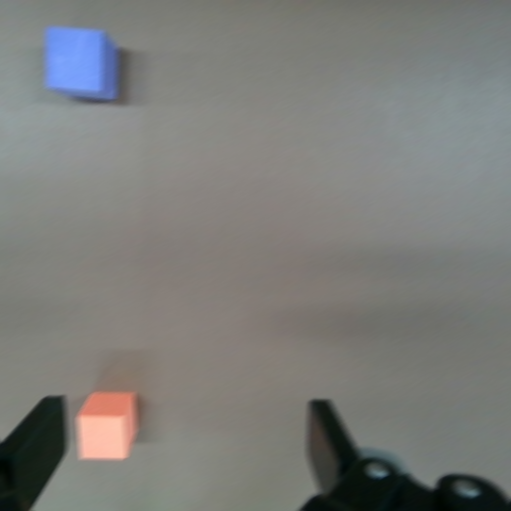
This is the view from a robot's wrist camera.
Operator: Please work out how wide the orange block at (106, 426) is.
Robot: 77mm
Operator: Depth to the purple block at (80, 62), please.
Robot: 430mm
